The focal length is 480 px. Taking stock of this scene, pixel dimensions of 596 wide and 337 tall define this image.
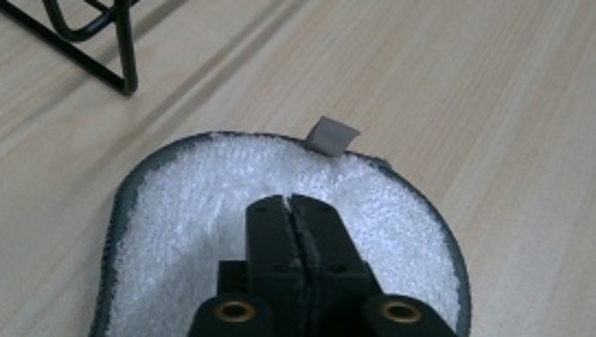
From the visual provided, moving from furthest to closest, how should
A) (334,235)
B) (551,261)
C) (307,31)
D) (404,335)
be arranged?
(307,31), (551,261), (334,235), (404,335)

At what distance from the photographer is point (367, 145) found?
0.17 meters

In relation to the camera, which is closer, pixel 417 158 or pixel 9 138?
pixel 9 138

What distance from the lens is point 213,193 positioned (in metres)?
0.12

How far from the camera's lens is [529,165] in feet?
0.58

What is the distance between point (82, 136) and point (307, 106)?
75 mm

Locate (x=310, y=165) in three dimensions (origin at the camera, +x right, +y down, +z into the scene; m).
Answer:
(0.003, -0.001, 0.140)

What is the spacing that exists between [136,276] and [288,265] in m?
0.04

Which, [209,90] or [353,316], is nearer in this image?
[353,316]

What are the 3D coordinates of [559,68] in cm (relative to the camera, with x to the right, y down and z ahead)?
(10.6, -4.0, 21.0)

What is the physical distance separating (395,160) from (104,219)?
0.10 metres

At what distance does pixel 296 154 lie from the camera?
5.56 inches

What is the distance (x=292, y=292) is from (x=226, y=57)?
114 millimetres

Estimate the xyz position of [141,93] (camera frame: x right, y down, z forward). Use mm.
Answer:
(-52, -25, 155)

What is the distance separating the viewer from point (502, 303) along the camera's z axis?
0.15 m

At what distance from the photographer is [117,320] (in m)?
0.10

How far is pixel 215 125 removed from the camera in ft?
0.51

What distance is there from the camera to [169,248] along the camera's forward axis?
0.360 ft

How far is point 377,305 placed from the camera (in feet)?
0.24

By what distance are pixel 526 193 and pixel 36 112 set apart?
164 millimetres

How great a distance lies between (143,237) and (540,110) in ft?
0.52

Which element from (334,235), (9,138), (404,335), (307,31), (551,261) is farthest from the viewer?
(307,31)

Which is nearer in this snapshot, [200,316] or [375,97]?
[200,316]
